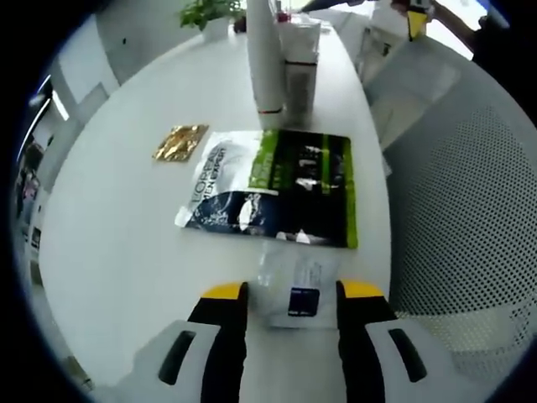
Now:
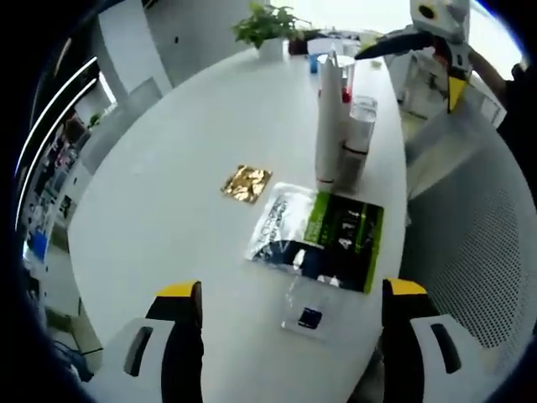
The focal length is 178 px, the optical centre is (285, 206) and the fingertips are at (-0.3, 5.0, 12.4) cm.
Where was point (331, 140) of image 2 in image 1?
[269, 60]
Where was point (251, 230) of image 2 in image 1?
[184, 191]
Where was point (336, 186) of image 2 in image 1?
[284, 120]
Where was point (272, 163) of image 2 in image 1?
[209, 117]
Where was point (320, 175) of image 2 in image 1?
[262, 105]
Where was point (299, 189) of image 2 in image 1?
[239, 132]
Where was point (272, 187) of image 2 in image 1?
[208, 138]
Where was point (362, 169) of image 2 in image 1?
[314, 94]
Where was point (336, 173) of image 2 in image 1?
[282, 98]
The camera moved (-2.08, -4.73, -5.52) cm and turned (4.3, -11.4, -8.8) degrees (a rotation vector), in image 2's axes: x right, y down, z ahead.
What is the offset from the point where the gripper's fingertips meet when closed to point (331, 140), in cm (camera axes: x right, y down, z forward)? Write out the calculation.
In image 1: (269, 60)
Lens distortion: too large to triangulate
Depth ≈ 16.0 cm
Right of the camera ≈ 4.4 cm
Down from the camera ≈ -6.4 cm
From the fingertips = (right, down, depth) - fingertips = (4.4, -6.4, 16.0) - (-0.3, 5.0, 12.4) = (4.7, -11.4, 3.6) cm
Between the fingers? no
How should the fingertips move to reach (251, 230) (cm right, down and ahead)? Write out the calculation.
In image 1: (184, 191)
Lens distortion: too large to triangulate
Depth ≈ 23.2 cm
Right of the camera ≈ -4.6 cm
Down from the camera ≈ 3.1 cm
From the fingertips = (right, down, depth) - fingertips = (-4.6, 3.1, 23.2) - (-0.3, 5.0, 12.4) = (-4.3, -1.9, 10.8) cm
Between the fingers? no
